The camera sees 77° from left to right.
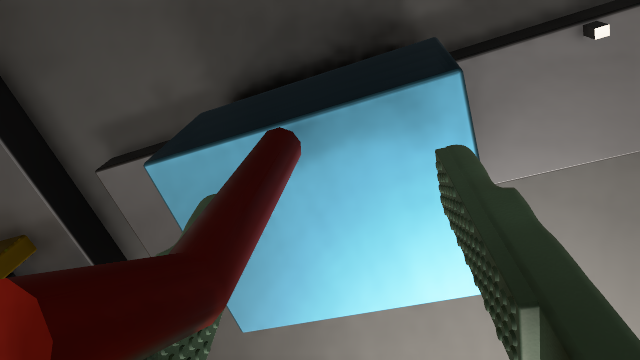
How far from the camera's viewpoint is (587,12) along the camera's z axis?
0.669ft

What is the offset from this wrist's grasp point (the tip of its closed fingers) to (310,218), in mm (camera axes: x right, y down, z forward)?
(-10, 14, 37)

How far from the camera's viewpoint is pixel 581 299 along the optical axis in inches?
2.59

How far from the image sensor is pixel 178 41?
0.244m

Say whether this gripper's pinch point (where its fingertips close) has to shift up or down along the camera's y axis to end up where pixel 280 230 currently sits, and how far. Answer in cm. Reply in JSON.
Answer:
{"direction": "down", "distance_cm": 2.0}

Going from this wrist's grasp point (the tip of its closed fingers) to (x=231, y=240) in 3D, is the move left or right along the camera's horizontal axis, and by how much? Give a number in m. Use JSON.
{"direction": "left", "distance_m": 0.024}

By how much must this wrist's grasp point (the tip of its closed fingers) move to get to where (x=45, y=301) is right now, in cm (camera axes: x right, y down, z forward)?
(-3.6, 1.0, -10.2)

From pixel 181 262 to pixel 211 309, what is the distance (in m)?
0.010

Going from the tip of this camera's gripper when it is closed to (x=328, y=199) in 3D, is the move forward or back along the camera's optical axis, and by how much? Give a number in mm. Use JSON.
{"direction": "forward", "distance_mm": 31}

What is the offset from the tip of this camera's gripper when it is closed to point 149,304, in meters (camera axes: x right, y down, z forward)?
(-0.030, 0.014, -0.089)

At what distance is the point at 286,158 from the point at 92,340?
8.9 cm

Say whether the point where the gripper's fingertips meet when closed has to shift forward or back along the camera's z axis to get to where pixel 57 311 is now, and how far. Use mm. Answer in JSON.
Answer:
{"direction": "back", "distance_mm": 101}

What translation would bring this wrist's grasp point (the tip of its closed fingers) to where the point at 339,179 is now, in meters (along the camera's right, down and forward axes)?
(0.003, -0.004, 0.026)

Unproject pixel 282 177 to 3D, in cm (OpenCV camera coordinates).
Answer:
(-1.1, -0.1, 12.2)

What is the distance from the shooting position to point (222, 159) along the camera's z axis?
0.174 m

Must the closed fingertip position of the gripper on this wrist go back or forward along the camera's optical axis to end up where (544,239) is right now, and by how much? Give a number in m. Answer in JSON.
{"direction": "back", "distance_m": 0.066}

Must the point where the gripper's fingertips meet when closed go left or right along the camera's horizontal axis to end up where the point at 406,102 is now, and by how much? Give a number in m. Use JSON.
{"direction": "right", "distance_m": 0.027}

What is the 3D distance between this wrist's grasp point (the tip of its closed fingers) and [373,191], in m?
0.032

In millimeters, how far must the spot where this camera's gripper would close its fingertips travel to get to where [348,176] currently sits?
26
